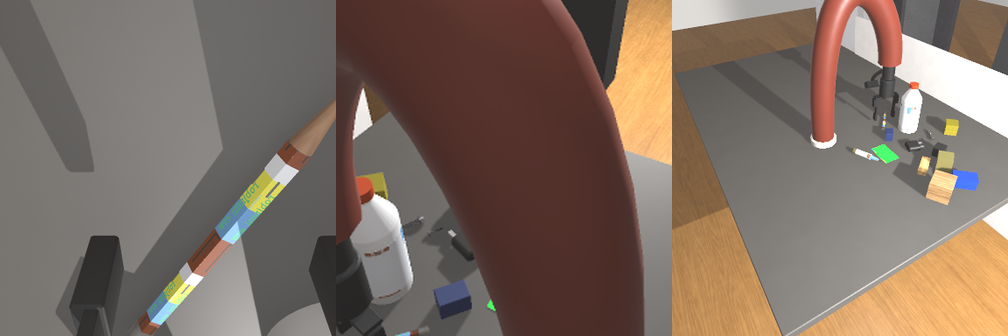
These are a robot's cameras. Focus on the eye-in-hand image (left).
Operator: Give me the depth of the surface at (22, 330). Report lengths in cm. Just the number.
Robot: 17.2
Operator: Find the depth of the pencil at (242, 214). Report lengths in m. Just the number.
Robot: 0.113
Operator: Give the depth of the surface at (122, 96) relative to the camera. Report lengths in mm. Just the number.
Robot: 103
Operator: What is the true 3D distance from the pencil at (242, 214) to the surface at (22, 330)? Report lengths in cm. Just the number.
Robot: 12.7
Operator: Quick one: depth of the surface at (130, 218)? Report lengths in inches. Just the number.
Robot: 5.1
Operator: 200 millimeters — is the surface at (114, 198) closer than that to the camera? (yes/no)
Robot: Yes
